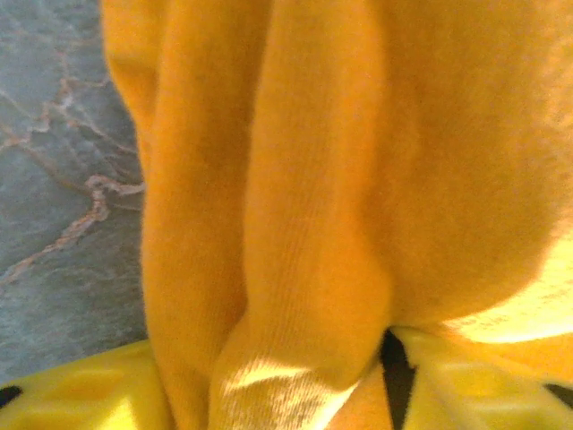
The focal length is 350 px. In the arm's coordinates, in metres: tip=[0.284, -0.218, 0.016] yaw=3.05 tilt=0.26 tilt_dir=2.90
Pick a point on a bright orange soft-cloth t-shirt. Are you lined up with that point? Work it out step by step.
Bright orange soft-cloth t-shirt: pixel (356, 160)
Spot straight below the gripper: (286, 346)
Error right in the picture ~ 0.014 m
Error up in the picture ~ 0.052 m
Picture right, in the arm's axes = (cos(yaw), sin(yaw)) = (cos(3.05), sin(3.05)) = (-0.996, 0.091)
Picture up, in the arm's axes = (-sin(yaw), cos(yaw)) = (-0.091, -0.996)
Move = error right * picture right + error up * picture up = 0.014 * (-0.996, 0.091) + 0.052 * (-0.091, -0.996) = (-0.019, -0.051) m
Target = tip + move = (0.284, -0.218) + (-0.019, -0.051) = (0.265, -0.269) m
Length of the move = sqrt((-0.019)**2 + (-0.051)**2) = 0.054 m
Lined up (within 0.02 m)? 0.054 >= 0.02, so no
